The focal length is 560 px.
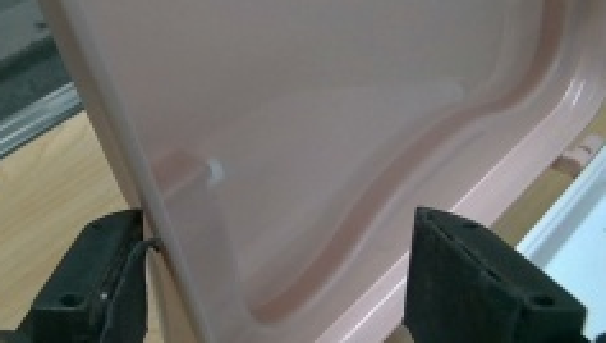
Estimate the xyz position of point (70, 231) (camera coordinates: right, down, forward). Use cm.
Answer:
(-15.3, 3.9, 34.5)

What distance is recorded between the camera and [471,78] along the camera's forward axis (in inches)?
8.89

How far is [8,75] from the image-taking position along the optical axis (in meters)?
1.321

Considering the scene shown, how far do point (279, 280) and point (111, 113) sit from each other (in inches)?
4.07

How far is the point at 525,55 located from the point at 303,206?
0.404ft

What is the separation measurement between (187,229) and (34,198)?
26.8 centimetres

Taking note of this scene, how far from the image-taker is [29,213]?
1.153 feet

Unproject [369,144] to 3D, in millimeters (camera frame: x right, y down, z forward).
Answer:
(22, -9, 195)

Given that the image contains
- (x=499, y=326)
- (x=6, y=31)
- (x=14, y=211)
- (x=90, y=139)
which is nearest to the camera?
(x=499, y=326)

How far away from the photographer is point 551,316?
0.235ft

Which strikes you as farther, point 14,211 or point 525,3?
point 14,211

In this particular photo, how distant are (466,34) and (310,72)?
0.249 ft

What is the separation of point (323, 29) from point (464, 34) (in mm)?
69

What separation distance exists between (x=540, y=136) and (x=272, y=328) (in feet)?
0.464

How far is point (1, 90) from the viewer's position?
1.283m

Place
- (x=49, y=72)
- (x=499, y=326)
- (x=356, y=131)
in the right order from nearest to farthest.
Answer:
(x=499, y=326)
(x=356, y=131)
(x=49, y=72)

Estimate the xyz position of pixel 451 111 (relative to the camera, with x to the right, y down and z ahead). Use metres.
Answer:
(0.054, -0.022, 0.221)

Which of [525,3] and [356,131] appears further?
[525,3]

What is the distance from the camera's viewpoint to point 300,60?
0.552 feet

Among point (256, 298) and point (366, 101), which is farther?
point (366, 101)

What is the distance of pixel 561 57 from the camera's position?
0.813ft

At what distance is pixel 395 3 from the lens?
19.0 centimetres

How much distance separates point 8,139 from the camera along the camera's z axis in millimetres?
1181
